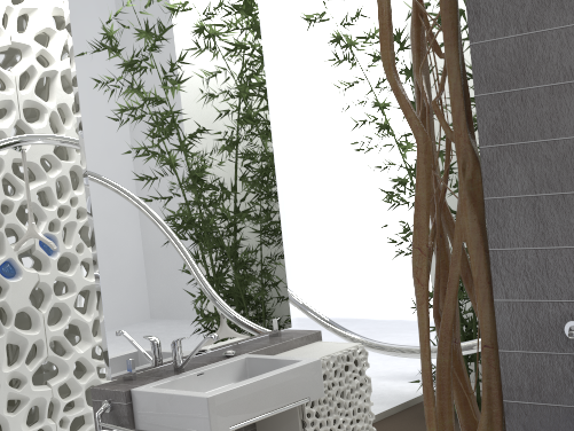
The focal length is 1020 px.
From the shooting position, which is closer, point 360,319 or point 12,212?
point 12,212

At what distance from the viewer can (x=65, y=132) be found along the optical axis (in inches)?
256

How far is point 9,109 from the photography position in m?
6.20

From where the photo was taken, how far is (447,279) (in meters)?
3.07

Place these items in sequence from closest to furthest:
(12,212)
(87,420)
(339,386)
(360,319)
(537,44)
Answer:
(537,44), (339,386), (12,212), (87,420), (360,319)

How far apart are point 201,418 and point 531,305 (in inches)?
51.7

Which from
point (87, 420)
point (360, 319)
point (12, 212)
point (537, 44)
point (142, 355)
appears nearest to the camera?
point (537, 44)

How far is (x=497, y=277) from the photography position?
2697 mm

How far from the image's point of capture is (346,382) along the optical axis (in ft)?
14.1

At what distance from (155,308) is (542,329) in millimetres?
1775

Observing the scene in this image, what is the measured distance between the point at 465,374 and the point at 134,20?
74.7 inches

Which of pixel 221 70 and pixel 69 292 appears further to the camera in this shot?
pixel 69 292

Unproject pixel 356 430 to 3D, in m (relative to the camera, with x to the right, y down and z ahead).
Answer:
(0.29, 0.91, 4.32)

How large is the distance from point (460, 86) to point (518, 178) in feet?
1.16

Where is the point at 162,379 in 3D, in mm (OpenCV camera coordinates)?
(-472, 621, 3804)

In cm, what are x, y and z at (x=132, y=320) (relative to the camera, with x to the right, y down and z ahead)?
(-60, 40, 388)

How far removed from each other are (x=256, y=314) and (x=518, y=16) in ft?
7.19

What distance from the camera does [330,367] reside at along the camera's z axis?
4196 mm

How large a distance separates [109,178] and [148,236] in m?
0.30

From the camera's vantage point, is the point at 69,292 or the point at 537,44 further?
the point at 69,292

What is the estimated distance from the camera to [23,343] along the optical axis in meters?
6.18

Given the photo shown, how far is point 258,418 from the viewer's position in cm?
364

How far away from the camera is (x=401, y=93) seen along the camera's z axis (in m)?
2.87
